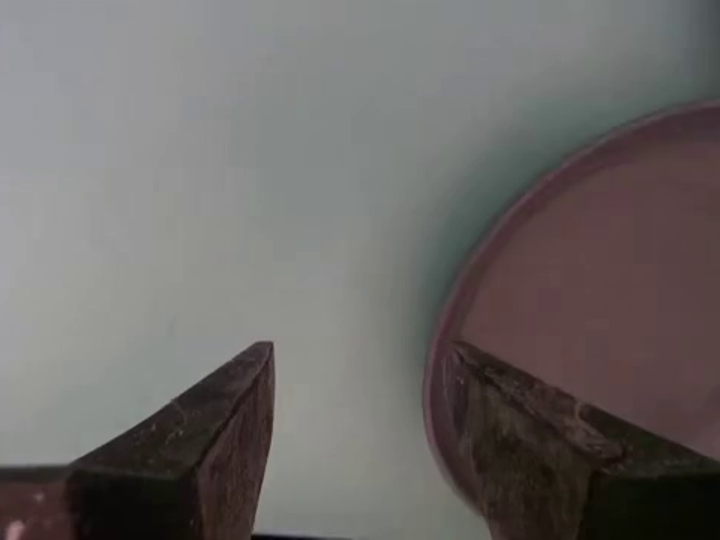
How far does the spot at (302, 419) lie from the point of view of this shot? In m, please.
0.210
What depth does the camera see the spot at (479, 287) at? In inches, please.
7.4
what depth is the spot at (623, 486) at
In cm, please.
5.5
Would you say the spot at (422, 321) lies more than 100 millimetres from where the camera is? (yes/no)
Yes
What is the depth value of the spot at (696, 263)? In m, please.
0.199
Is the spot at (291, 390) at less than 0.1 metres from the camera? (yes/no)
No
